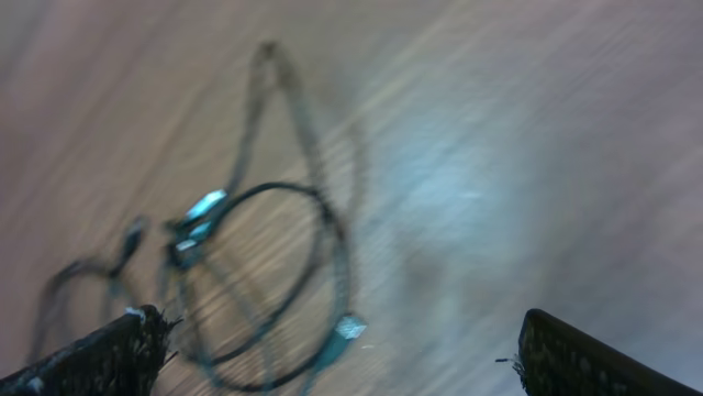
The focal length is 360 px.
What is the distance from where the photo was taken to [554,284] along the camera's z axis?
8.27 inches

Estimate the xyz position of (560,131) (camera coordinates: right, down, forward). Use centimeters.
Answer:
(12.9, -3.9, 21.4)

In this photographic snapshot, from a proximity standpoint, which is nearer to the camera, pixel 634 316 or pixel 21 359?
pixel 634 316

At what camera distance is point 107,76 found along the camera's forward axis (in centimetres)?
37.6

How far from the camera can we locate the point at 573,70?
21.4 centimetres

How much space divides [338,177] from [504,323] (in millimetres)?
147

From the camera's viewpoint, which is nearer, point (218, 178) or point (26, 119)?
point (218, 178)

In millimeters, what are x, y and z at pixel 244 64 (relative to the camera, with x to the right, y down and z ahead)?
(-90, -114, 308)

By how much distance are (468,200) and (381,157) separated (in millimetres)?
67

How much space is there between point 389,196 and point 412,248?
0.128ft

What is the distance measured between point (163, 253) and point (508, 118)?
30.9cm

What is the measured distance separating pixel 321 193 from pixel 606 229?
0.183 m

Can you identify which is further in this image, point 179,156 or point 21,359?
point 21,359

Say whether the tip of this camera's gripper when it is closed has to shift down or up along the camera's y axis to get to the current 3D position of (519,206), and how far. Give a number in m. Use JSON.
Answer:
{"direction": "up", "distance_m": 0.029}

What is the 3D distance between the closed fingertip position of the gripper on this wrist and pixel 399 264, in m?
0.155

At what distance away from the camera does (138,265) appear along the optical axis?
13.36 inches

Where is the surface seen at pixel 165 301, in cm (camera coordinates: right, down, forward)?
(-16.7, 9.6, 32.4)

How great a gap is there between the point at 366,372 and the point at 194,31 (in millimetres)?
330

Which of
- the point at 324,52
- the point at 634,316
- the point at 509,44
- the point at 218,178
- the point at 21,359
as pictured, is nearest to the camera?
the point at 634,316

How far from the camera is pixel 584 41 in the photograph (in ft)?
0.697

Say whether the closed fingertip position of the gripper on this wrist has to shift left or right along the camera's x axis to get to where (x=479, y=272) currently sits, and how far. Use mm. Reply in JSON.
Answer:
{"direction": "right", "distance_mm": 84}

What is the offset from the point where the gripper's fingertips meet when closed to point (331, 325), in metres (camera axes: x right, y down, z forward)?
(-0.012, 0.060, 0.167)

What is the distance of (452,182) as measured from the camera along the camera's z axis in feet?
0.774

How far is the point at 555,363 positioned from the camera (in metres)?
0.080

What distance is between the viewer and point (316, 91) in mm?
279

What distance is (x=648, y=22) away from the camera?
20.1 centimetres

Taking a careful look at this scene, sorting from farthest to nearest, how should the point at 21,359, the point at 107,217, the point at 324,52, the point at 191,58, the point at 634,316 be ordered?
the point at 21,359
the point at 107,217
the point at 191,58
the point at 324,52
the point at 634,316
